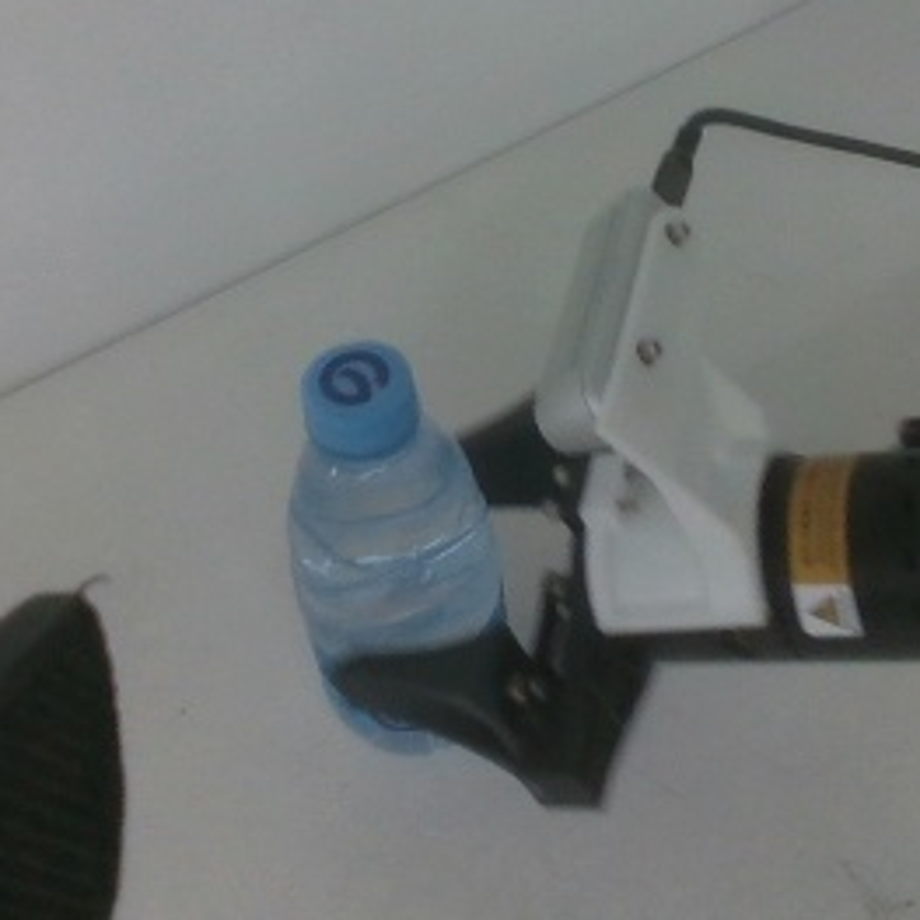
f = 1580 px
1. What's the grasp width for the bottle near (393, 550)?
That'd be about 5.2 centimeters.
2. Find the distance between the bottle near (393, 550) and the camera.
Close to 44.6 centimeters.
